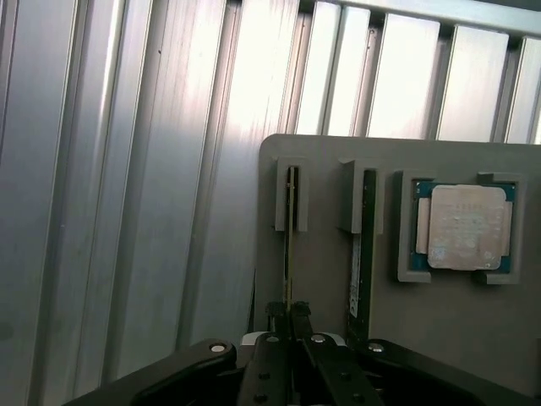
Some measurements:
<question>Does the ribbed metal table seen at <127, 211> appear deeper in the image than the ram seen at <290, 246>? Reply YES or NO.</question>
<answer>YES</answer>
<question>Does the spot at <320, 360> appear deeper in the image than the square silver processor chip seen at <462, 227>? Reply YES or NO.</question>
<answer>NO</answer>
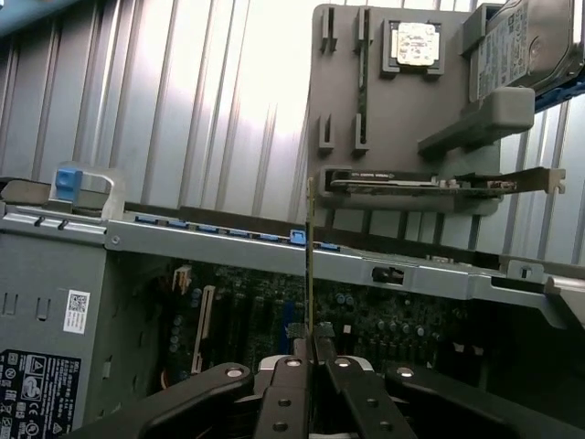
<question>Does the spot at <447, 321> appear deeper in the image than the spot at <70, 421>? Reply YES or NO.</question>
<answer>YES</answer>
<question>Does the spot at <508, 422> appear deeper in the image than the spot at <360, 108>? Reply YES or NO.</question>
<answer>NO</answer>
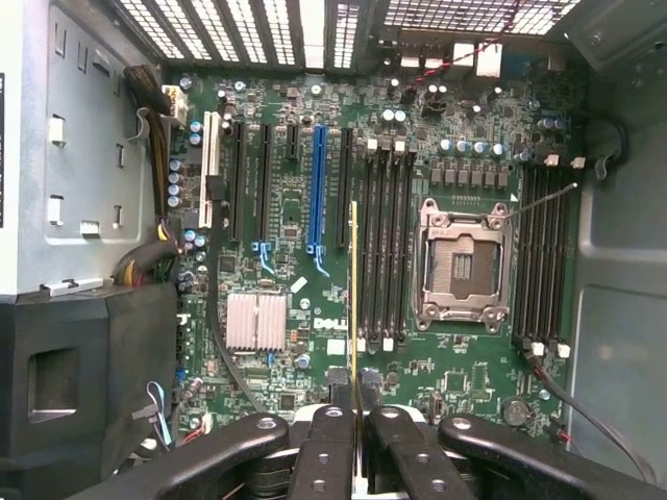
<question>Does the spot at <651, 238> appear deeper in the image than the open socket seen at <461, 267>? Reply YES or NO.</question>
<answer>NO</answer>
<question>Does the spot at <152, 22> appear deeper in the image than the spot at <260, 157>? Reply YES or NO.</question>
<answer>NO</answer>
